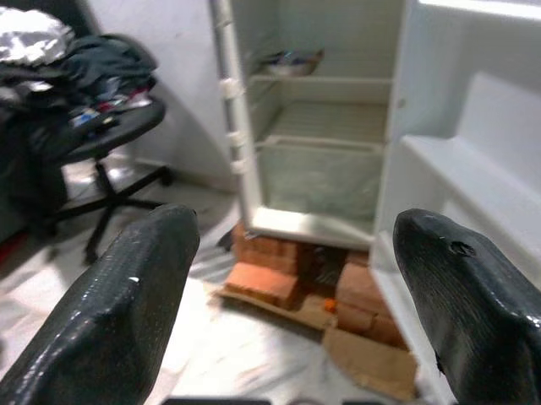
Seen from the camera, the spot at (x=258, y=81) lies at a depth of eighty-five centimetres.
The scene depth at the spot at (x=263, y=296) is one hundred one centimetres.
The spot at (x=266, y=111) appears at a camera distance of ninety-three centimetres.
The camera sees the spot at (x=348, y=225) at a depth of ninety-four centimetres.
From the viewpoint of this photo, the spot at (x=146, y=260) is seven centimetres away.
The spot at (x=442, y=98) lies at roughly fifty-three centimetres from the camera.
